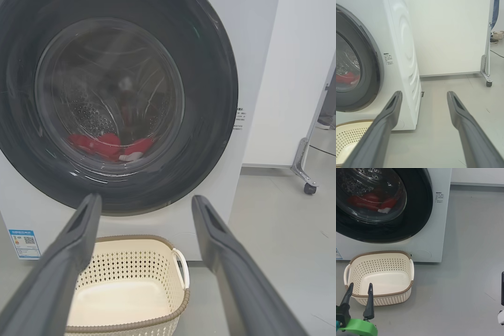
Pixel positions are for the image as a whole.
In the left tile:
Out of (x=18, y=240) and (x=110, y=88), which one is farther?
(x=18, y=240)

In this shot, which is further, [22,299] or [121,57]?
[121,57]

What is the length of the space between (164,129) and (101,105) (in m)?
0.15

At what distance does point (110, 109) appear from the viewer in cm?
52.3

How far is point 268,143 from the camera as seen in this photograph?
1.19 meters

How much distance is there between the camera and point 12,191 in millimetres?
516

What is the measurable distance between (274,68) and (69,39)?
2.942 ft

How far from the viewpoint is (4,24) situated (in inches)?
14.14

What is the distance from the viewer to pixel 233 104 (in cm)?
42.4

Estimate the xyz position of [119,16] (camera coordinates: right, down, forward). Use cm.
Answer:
(-8.2, -25.9, 39.4)

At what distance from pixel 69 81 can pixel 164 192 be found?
306 mm

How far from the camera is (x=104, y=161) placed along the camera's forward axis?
0.53m

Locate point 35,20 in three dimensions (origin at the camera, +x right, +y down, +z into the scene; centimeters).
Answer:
(-22.1, -25.0, 37.0)

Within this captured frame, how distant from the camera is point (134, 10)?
0.38 m

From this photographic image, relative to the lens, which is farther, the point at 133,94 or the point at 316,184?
the point at 316,184

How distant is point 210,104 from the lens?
0.43 metres

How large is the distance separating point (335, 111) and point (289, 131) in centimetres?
153.0
